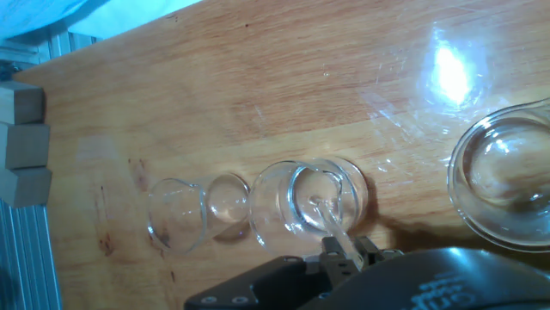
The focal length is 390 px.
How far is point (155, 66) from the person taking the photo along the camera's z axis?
1.575 ft

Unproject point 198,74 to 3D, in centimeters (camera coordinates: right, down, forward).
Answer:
(-9.6, -9.5, 45.2)

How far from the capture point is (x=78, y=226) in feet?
1.858

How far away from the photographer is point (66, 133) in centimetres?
56.2

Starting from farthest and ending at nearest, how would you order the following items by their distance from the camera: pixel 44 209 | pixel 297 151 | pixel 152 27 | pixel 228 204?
pixel 44 209 > pixel 152 27 > pixel 228 204 > pixel 297 151

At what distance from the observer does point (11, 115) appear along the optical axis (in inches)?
21.59

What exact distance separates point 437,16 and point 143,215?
0.409 m

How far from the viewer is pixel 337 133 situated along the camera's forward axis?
1.258 ft

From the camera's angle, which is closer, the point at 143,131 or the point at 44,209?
the point at 143,131

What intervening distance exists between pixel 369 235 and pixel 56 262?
49.0cm

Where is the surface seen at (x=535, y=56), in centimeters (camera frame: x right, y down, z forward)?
(20.2, -7.9, 30.7)

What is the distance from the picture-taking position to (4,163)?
0.553m

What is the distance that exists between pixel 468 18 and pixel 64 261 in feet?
2.010

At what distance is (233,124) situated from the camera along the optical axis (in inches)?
17.17

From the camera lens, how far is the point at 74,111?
552mm

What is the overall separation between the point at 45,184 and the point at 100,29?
247 millimetres

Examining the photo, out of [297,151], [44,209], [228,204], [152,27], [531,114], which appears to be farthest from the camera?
[44,209]

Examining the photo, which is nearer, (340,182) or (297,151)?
(340,182)

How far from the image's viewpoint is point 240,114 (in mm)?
431

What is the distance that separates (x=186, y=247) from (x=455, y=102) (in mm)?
341

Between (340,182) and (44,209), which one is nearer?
(340,182)

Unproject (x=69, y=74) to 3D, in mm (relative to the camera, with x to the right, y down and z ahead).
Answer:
(-298, -115, 551)

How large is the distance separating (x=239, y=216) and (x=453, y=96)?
253 millimetres
